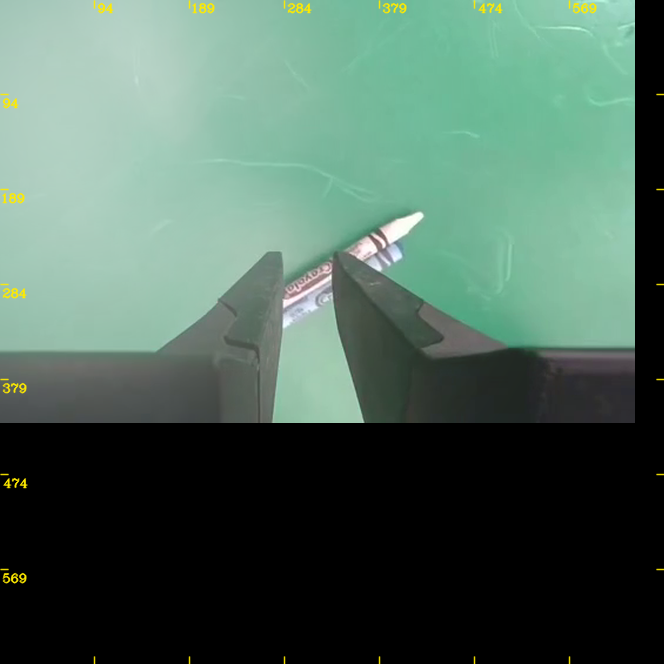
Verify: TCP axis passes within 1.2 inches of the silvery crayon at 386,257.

no

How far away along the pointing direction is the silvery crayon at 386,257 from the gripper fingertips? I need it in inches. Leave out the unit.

2.5

